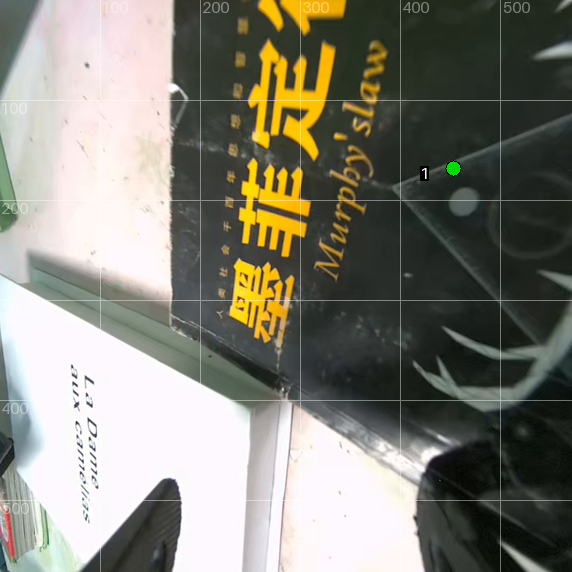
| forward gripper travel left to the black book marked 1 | 2.0 centimetres |
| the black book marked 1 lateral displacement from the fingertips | right: 3.8 centimetres |
